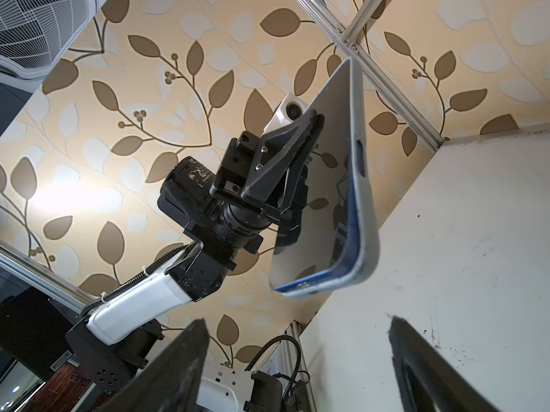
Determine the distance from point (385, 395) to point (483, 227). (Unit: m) It comes to 0.331 meters.
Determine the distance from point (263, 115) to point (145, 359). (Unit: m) It comes to 0.598 meters.
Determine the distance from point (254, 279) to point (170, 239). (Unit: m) It comes to 0.279 meters.
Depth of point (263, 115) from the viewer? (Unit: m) 0.693 meters or so.
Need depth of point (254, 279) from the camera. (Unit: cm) It's roughly 75.7 centimeters from the lens.
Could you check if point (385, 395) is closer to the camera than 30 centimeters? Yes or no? no
